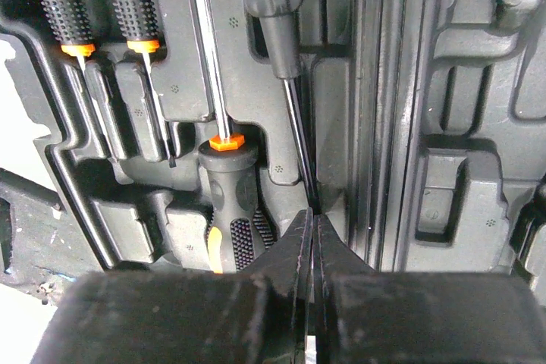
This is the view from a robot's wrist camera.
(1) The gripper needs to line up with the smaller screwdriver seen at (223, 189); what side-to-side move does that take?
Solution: Maybe 3.8cm left.
